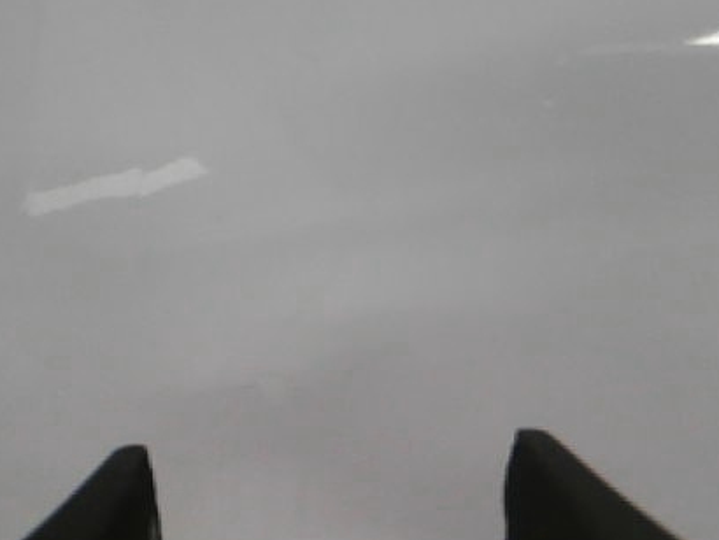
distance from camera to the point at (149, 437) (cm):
24
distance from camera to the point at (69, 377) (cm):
24
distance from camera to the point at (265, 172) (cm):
21
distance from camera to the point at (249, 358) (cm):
22
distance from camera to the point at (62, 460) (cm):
25
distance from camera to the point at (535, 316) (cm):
20
